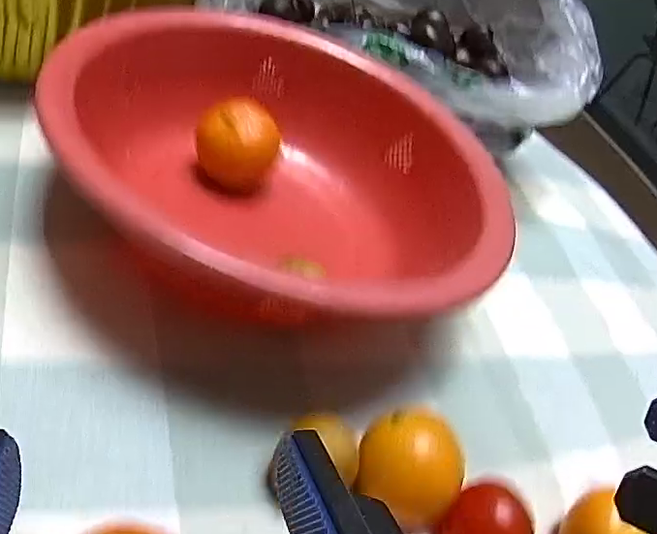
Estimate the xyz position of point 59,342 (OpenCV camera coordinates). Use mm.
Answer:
(-89, 25, 184)

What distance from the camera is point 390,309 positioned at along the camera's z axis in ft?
0.564

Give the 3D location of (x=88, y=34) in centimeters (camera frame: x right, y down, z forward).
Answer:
(-9.6, -10.1, 22.6)

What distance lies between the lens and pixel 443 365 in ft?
0.824

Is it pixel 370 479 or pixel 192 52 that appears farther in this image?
pixel 192 52

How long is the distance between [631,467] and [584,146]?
2.252 metres

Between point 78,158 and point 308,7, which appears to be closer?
point 78,158

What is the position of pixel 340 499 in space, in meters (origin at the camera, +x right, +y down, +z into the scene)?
(0.004, 0.039, 0.097)

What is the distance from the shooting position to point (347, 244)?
0.280 metres

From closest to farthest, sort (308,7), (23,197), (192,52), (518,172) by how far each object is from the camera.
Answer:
1. (23,197)
2. (192,52)
3. (308,7)
4. (518,172)

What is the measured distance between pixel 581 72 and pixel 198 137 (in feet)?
0.769

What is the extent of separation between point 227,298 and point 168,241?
4.2cm

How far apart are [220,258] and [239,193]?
123 millimetres

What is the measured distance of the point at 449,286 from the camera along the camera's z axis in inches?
7.55

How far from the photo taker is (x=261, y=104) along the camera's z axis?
1.004 ft

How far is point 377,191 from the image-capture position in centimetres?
30.1

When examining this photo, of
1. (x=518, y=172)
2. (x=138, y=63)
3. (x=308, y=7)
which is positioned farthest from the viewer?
(x=518, y=172)

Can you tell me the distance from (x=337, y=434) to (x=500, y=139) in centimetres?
26.7

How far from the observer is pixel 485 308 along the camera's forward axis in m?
0.293

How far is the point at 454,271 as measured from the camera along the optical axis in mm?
201

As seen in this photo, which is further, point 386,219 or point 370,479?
point 386,219

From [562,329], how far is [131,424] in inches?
9.26

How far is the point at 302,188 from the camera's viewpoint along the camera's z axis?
300mm
